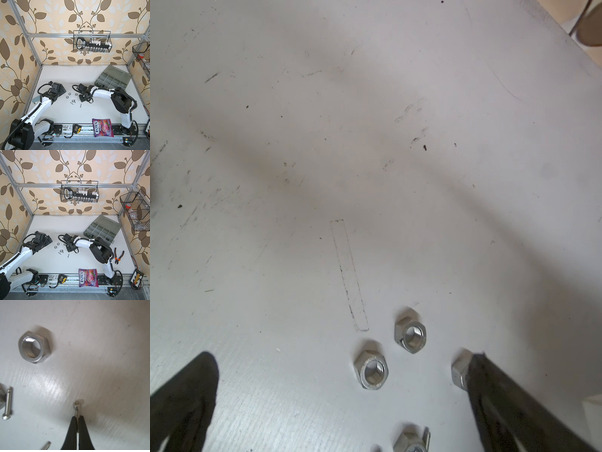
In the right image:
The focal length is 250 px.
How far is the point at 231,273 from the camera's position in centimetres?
17.4

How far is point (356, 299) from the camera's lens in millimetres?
213

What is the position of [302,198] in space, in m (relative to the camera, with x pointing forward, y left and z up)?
(0.203, 0.062, 0.021)

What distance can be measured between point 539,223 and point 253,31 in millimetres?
347

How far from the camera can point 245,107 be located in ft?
0.627

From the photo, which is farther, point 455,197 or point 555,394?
point 555,394

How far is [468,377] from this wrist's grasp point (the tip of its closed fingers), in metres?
0.047

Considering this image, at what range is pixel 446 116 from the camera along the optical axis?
27.8cm

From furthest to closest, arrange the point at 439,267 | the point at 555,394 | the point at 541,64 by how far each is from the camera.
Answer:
the point at 541,64 → the point at 555,394 → the point at 439,267

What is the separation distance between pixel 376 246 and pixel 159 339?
0.562 feet

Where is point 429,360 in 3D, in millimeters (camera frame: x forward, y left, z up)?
(237, -47, -114)

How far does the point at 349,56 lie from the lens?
0.237 m

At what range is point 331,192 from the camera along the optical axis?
214 mm

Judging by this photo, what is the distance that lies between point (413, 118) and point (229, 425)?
0.285 metres

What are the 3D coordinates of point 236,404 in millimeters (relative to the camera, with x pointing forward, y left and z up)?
(166, 99, -118)

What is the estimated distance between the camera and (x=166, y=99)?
16.7cm

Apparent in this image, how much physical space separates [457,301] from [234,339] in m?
0.199

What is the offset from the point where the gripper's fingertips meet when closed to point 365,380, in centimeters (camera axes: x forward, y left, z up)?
(10.4, -0.4, -6.2)

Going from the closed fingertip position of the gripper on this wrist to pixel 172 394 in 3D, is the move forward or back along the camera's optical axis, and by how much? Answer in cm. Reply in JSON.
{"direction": "back", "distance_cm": 2.8}

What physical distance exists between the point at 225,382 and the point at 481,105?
1.137 feet

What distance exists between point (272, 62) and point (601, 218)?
42.9 cm

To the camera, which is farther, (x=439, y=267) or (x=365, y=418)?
(x=439, y=267)

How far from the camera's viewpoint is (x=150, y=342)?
0.148m

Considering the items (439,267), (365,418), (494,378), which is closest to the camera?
(494,378)

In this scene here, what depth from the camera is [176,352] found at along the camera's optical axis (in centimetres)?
15.4

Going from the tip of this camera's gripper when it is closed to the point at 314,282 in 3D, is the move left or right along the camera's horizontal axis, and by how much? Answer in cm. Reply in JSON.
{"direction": "left", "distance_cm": 3.7}

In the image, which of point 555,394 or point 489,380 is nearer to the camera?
point 489,380
